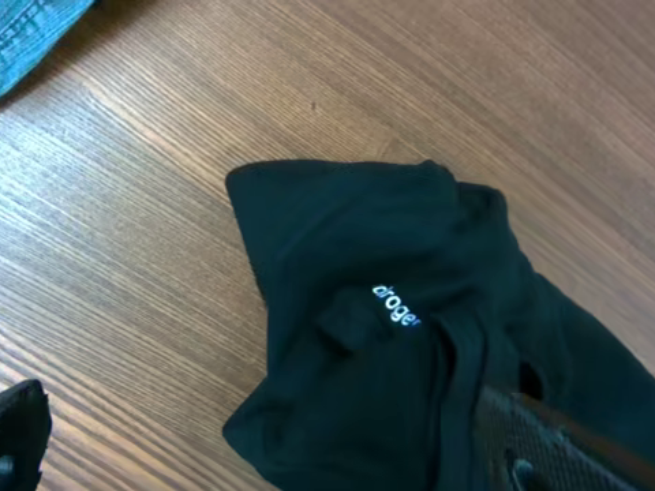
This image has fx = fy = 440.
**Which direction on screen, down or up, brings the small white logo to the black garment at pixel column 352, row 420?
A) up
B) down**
B

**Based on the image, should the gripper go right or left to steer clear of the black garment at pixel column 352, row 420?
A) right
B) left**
B

